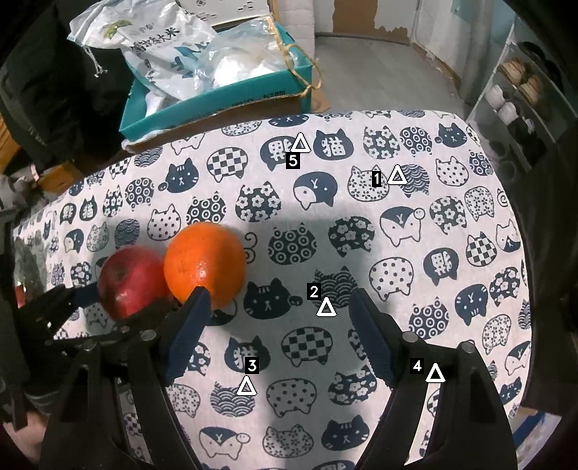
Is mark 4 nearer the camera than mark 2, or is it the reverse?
mark 4

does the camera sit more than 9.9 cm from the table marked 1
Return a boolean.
True

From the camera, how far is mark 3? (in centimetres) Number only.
15.5

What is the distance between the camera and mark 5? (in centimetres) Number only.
19.8

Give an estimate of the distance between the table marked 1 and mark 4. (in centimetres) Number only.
18.3

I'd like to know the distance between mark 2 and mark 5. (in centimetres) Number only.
14.8

